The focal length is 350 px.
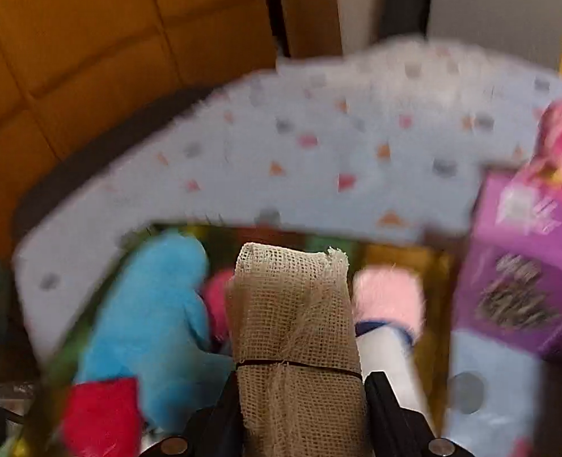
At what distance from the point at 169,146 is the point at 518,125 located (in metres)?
0.540

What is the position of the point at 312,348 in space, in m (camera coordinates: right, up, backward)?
(0.009, -0.035, -0.098)

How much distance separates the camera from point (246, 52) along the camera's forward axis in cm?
101.9

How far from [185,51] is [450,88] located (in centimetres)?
71.5

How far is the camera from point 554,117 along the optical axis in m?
0.209

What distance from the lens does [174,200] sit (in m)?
0.428

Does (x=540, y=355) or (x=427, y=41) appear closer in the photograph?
(x=540, y=355)

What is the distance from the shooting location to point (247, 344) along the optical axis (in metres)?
0.099

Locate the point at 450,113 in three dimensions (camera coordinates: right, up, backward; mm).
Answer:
(240, 177, -448)

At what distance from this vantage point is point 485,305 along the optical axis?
0.197 meters

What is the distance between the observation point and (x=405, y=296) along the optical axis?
220 millimetres

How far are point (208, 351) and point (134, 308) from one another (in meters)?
0.057

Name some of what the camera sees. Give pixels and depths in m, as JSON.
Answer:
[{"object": "rolled beige gauze cloth", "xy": [297, 344], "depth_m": 0.097}, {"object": "gold tray", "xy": [434, 264], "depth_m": 0.228}]

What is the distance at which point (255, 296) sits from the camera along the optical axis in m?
0.105

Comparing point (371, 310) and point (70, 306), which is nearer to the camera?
point (371, 310)

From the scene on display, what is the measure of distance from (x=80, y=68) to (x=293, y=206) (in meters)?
0.699

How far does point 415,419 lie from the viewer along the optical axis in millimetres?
78

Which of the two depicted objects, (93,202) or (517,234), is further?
(93,202)
